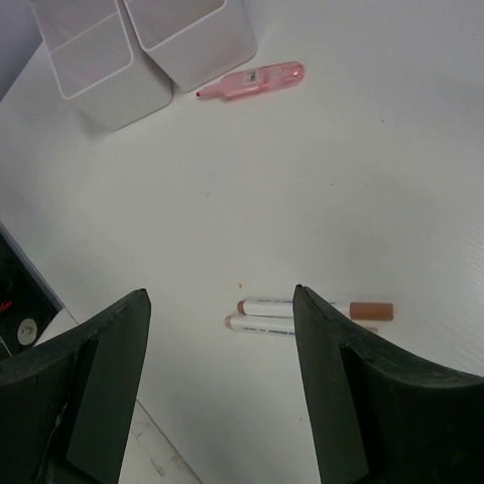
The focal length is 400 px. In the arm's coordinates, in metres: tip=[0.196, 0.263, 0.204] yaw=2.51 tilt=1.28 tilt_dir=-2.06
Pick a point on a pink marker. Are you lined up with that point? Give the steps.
Pink marker: pixel (269, 78)
Going straight down, the gripper lands at: (333, 348)
Offset right in the image: about -0.030 m
Offset up in the image: about 0.252 m
Image right, in the arm's axes = (cos(yaw), sin(yaw)) = (cos(2.51), sin(2.51)) = (-0.807, 0.590)
Image up, in the arm's axes = (-sin(yaw), cos(yaw)) = (-0.590, -0.807)
Move = offset right * image right + offset up * image up = -0.030 * (-0.807, 0.590) + 0.252 * (-0.590, -0.807) = (-0.124, -0.221) m
Goal = tip + move = (0.196, 0.263) + (-0.124, -0.221) = (0.072, 0.042) m
Length of the move = sqrt((-0.124)^2 + (-0.221)^2) = 0.253 m
Lined up (within 0.02 m)? 0.253 >= 0.02, so no
